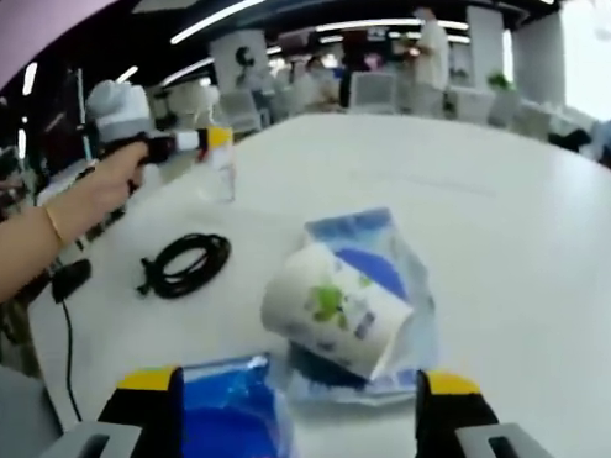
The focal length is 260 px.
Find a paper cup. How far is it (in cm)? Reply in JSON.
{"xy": [322, 304], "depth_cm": 14.9}
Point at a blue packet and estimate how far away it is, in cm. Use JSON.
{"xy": [237, 448], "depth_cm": 13.1}
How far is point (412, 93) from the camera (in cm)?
188.1
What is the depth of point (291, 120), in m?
0.950
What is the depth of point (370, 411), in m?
0.152
